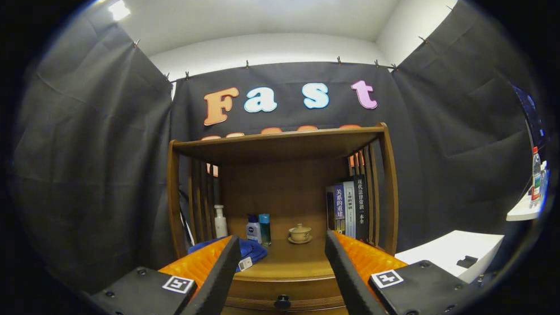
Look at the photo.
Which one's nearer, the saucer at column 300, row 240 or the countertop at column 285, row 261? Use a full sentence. Out of the saucer at column 300, row 240 and the countertop at column 285, row 261, closest to the camera is the countertop.
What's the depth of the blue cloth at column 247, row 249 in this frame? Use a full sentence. The distance from the camera to the blue cloth at column 247, row 249 comes out to 0.454 m.
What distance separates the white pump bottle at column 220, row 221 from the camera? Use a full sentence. The camera sees the white pump bottle at column 220, row 221 at a depth of 0.652 m.
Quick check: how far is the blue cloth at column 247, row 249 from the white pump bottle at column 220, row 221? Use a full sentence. The vector from the blue cloth at column 247, row 249 to the white pump bottle at column 220, row 221 has a length of 0.243 m.
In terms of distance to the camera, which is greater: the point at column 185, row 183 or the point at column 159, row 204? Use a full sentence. When the point at column 185, row 183 and the point at column 159, row 204 are compared by camera distance, the farther is the point at column 185, row 183.
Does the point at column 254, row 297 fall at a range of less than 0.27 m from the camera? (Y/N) N
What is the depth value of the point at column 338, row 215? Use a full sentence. Judging by eye, the point at column 338, row 215 is 0.550 m from the camera.
